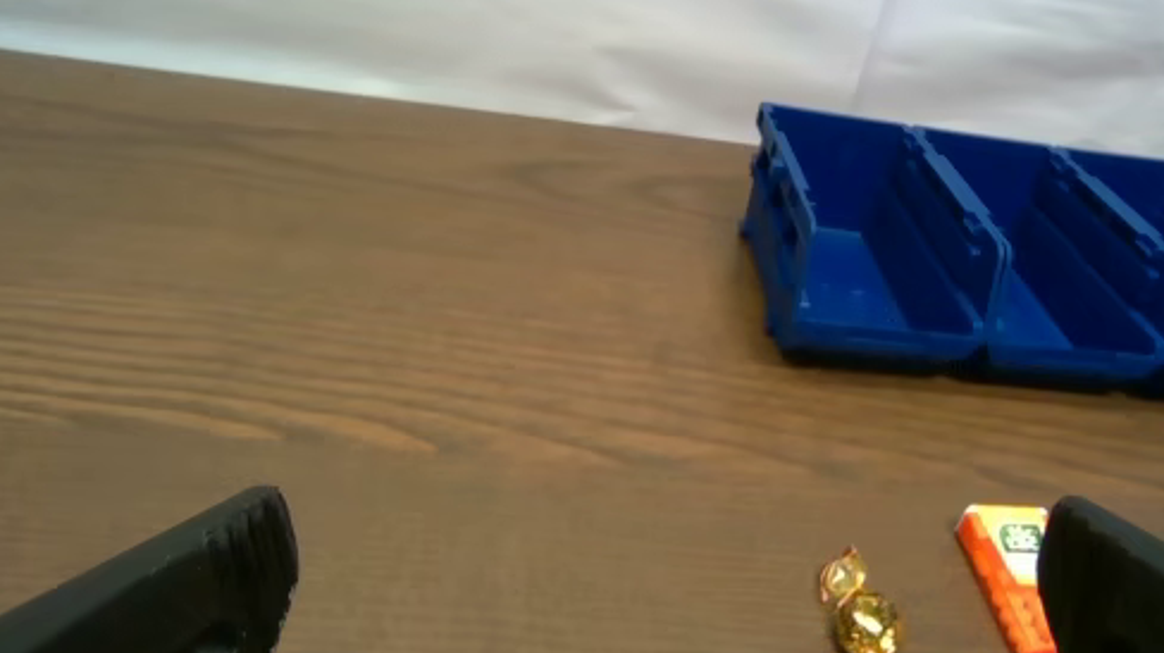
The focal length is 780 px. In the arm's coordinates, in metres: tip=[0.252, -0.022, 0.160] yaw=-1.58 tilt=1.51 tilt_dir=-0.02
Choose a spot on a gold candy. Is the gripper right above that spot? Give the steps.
Gold candy: pixel (867, 620)
Going straight down, the gripper lands: below the picture
Error right in the picture ≈ 0.096 m
Error up in the picture ≈ 0.107 m
Picture right, in the arm's axes = (cos(yaw), sin(yaw)) = (cos(-1.58), sin(-1.58)) = (-0.009, -1.000)
Picture up, in the arm's axes = (-sin(yaw), cos(yaw)) = (1.000, -0.009)
Move = error right · picture right + error up · picture up = 0.096 · (-0.009, -1.000) + 0.107 · (1.000, -0.009) = (0.106, -0.097) m
Target = tip + move = (0.252, -0.022) + (0.106, -0.097) = (0.358, -0.119) m
Length of the move = √(0.106² + (-0.097)²) = 0.144 m
Lined up (within 0.02 m)? 0.144 ≥ 0.02, so no
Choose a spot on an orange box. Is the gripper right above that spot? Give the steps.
Orange box: pixel (998, 530)
Going straight down, the gripper lands: below the picture
Error right in the picture ≈ 0.158 m
Error up in the picture ≈ 0.154 m
Picture right, in the arm's axes = (cos(yaw), sin(yaw)) = (cos(-1.58), sin(-1.58)) = (-0.009, -1.000)
Picture up, in the arm's axes = (-sin(yaw), cos(yaw)) = (1.000, -0.009)
Move = error right · picture right + error up · picture up = 0.158 · (-0.009, -1.000) + 0.154 · (1.000, -0.009) = (0.153, -0.159) m
Target = tip + move = (0.252, -0.022) + (0.153, -0.159) = (0.405, -0.181) m
Length of the move = √(0.153² + (-0.159)²) = 0.221 m
Lined up (within 0.02 m)? 0.221 ≥ 0.02, so no
